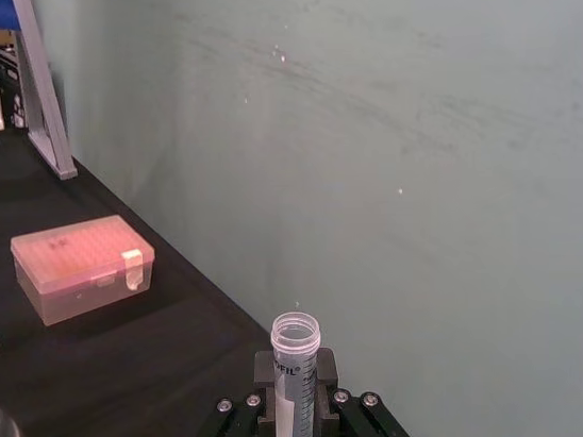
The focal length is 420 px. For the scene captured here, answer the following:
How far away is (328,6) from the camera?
69.4 centimetres

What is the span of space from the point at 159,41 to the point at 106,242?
74.5 centimetres

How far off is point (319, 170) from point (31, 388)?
577 mm

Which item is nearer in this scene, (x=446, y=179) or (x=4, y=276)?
(x=4, y=276)

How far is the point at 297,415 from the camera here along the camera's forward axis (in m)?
0.15

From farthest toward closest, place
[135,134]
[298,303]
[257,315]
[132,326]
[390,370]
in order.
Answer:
1. [135,134]
2. [257,315]
3. [298,303]
4. [390,370]
5. [132,326]

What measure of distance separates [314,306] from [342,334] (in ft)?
0.27

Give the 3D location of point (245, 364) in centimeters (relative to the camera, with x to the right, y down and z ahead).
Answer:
(-4.5, 14.2, 40.7)

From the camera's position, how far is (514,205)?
23.00 inches

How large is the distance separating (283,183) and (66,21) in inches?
38.72

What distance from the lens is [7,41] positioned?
1.40 m

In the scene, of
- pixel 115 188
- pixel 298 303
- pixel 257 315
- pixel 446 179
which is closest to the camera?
pixel 446 179

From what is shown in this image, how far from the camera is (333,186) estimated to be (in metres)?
0.78

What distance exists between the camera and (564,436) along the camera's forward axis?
0.63 metres

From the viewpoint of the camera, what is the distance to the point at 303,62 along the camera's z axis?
752mm

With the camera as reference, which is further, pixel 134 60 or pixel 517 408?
pixel 134 60

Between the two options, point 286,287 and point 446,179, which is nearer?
point 446,179

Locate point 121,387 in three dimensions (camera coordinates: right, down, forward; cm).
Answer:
(-14.7, 14.7, 35.5)

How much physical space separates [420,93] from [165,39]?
2.146 feet

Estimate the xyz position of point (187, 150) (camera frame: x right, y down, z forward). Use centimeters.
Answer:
(-25.9, -17.0, 103.7)

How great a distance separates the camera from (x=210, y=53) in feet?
2.95

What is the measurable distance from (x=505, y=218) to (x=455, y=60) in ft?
0.76

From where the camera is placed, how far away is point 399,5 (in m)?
0.62
